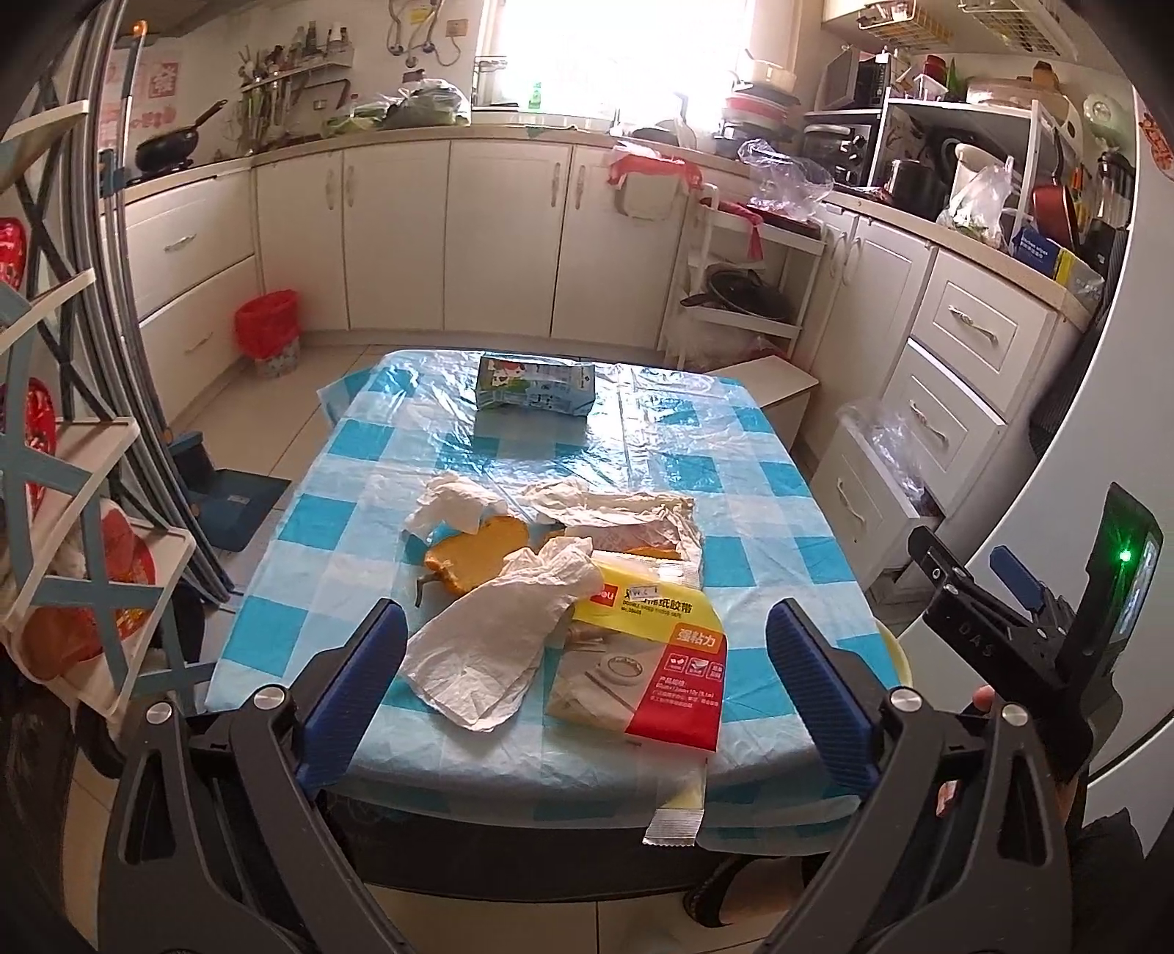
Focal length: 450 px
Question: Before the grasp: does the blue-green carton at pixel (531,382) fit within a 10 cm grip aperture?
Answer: yes

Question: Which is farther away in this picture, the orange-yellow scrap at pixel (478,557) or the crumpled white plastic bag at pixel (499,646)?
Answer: the orange-yellow scrap

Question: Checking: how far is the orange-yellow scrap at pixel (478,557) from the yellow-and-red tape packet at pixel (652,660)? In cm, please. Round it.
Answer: 14 cm

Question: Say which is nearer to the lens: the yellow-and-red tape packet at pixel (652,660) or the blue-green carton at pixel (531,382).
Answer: the yellow-and-red tape packet

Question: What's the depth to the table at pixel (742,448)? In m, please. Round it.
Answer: 0.49 m

